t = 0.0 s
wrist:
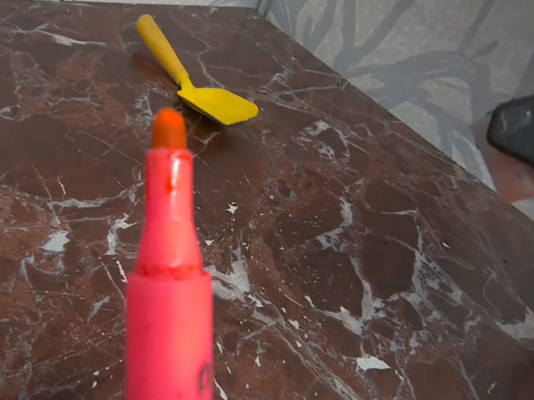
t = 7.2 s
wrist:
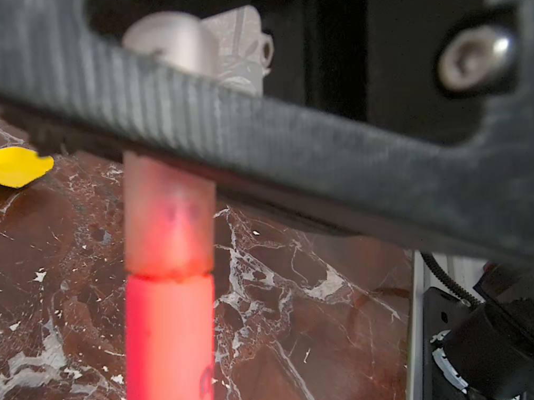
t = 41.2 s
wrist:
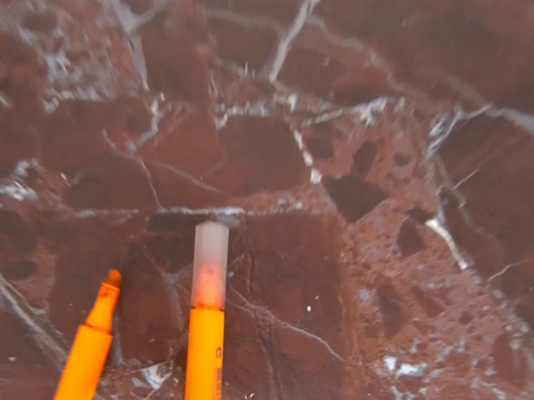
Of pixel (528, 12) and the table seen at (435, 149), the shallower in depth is the table seen at (435, 149).
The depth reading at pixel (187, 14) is 205 mm.
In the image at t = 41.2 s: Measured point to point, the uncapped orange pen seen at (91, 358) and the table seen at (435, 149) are 195 mm apart.
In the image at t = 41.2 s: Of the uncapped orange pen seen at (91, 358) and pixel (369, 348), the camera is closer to the uncapped orange pen seen at (91, 358).
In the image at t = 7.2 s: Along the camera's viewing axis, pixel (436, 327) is 398 mm out.
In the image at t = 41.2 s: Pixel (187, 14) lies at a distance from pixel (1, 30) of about 102 mm.
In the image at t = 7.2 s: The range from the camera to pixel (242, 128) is 47 mm.
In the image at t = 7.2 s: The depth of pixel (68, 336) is 233 mm.
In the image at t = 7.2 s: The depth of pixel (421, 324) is 409 mm.
